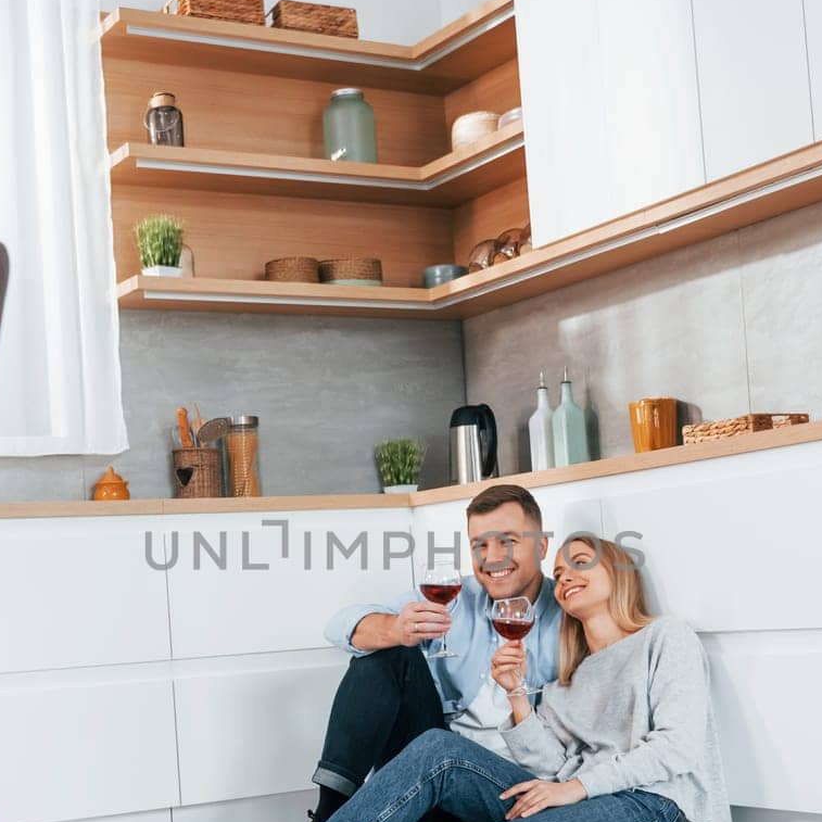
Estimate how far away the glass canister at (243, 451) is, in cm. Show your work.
Opposite edges: (241, 415), (244, 497)
Real size ≈ 24.0 cm
Size in the image = sqrt((244 - 241)^2 + (497 - 415)^2) = 82 px
Focal length ≈ 1490 px
Distance = focal length * real size / size in the image = 1490 * 24.0 / 82 = 436.1 cm
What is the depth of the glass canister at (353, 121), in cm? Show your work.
Opposite edges: (349, 87), (349, 162)
Real size ≈ 22.8 cm
Size in the image = 162 - 87 = 75 px
Distance = focal length * real size / size in the image = 1490 * 22.8 / 75 = 453.0 cm
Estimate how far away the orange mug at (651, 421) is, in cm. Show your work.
Opposite edges: (653, 397), (653, 451)
Real size ≈ 13.9 cm
Size in the image = 451 - 397 = 54 px
Distance = focal length * real size / size in the image = 1490 * 13.9 / 54 = 383.5 cm
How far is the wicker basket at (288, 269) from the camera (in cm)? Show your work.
Opposite edges: (264, 269), (318, 269)
Real size ≈ 16.3 cm
Size in the image = 318 - 264 = 54 px
Distance = focal length * real size / size in the image = 1490 * 16.3 / 54 = 449.8 cm
